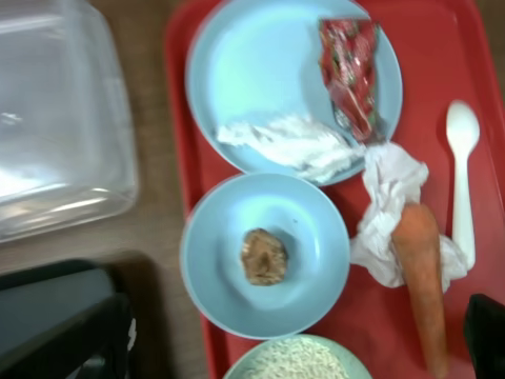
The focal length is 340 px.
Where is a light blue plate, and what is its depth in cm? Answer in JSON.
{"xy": [271, 201], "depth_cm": 28.8}
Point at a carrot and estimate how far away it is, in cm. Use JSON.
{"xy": [417, 231], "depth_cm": 27.0}
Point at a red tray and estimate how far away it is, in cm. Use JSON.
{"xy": [432, 27], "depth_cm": 33.7}
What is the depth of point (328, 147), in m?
0.283
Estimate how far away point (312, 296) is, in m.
0.269
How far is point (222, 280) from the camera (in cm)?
27.5
